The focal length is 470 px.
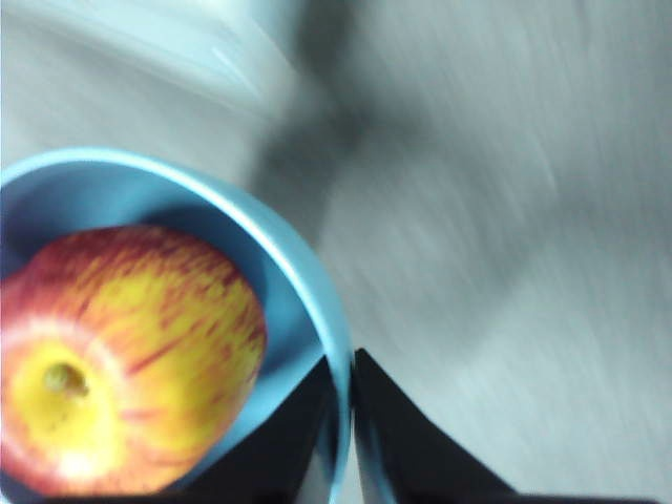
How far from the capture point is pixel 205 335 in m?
0.115

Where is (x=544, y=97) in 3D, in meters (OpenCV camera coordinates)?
(0.072, -0.055, 0.172)

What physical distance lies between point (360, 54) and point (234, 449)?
16.2 centimetres

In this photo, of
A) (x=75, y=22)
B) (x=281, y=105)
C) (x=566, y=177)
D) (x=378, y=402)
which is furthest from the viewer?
(x=75, y=22)

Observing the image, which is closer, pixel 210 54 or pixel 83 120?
pixel 210 54

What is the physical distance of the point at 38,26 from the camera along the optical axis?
244 millimetres

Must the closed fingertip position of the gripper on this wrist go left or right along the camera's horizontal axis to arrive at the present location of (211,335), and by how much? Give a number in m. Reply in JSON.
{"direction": "left", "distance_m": 0.034}

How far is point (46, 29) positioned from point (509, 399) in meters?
0.283

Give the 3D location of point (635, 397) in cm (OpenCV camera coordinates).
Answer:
(10.6, 5.4, 17.4)

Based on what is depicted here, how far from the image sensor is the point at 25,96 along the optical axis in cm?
25.3

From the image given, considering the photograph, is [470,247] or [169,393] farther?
[470,247]

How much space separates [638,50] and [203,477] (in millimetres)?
181

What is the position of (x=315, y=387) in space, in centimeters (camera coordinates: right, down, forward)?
(-0.6, 2.8, 9.8)

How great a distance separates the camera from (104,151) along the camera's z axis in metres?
0.103

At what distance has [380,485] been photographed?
3.27 inches

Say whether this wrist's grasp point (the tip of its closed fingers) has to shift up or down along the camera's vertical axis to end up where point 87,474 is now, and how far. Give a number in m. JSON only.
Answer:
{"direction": "down", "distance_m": 0.022}

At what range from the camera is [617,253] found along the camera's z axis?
0.559 ft

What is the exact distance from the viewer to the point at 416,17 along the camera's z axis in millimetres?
182

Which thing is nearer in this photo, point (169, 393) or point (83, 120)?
point (169, 393)

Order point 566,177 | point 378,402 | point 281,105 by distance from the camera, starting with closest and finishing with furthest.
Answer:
point 378,402 → point 566,177 → point 281,105

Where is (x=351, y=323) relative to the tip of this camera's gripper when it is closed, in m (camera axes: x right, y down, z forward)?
(0.002, 0.002, 0.083)

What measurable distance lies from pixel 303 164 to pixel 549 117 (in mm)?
99

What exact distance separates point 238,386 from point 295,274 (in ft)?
0.144

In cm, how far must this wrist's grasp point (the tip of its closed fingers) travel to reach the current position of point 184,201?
6.6

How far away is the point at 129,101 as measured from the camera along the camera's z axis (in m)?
0.232

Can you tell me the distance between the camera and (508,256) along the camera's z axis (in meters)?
0.183

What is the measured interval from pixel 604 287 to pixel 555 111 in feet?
0.217
